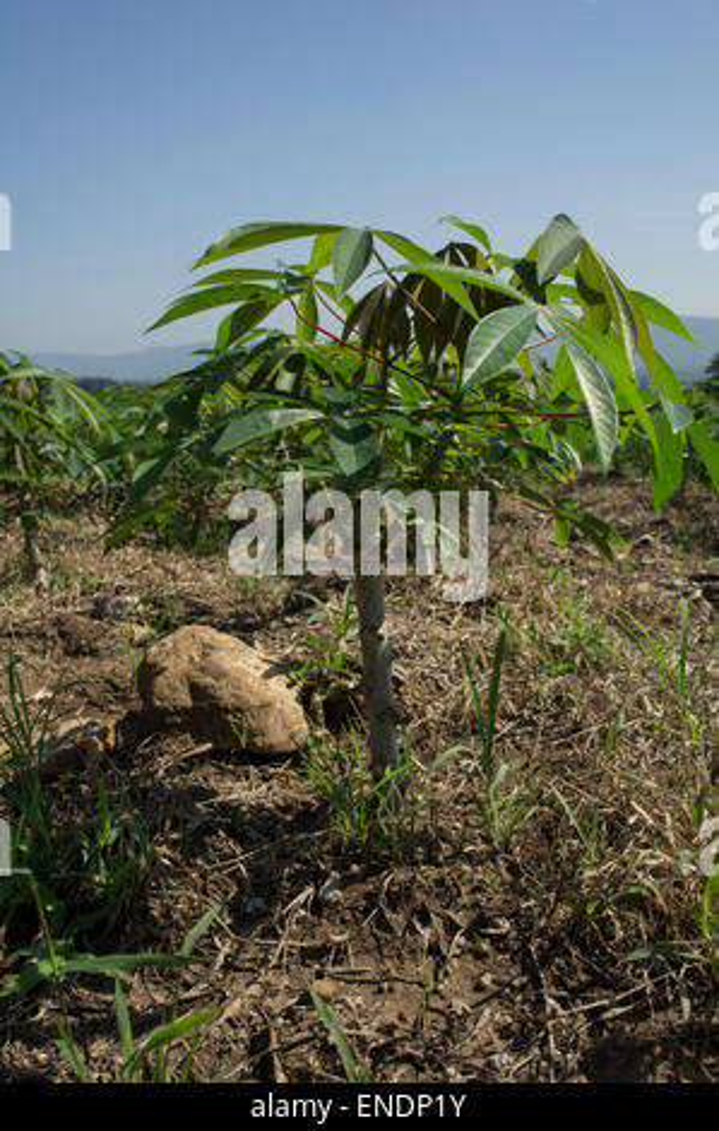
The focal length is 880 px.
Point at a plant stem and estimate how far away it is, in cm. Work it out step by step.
Pixel: (376, 662)
Endpoints: (357, 501), (385, 773)
Span in pixels = √((385 − 357)² + (773 − 501)²) = 273 px
Actual span ≈ 22.6 cm
Distance from the camera = focal length × actual span / span in pixels = 880 × 22.6 / 273 = 72.8 cm
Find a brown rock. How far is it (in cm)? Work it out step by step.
Pixel: (220, 694)
Endpoints: (145, 655), (306, 735)
Span in pixels = √((306 − 145)² + (735 − 655)²) = 180 px
Actual span ≈ 17.7 cm
Distance from the camera = focal length × actual span / span in pixels = 880 × 17.7 / 180 = 86.5 cm
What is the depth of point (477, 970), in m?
0.660
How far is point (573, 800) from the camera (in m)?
0.790
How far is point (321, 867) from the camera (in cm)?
73.7
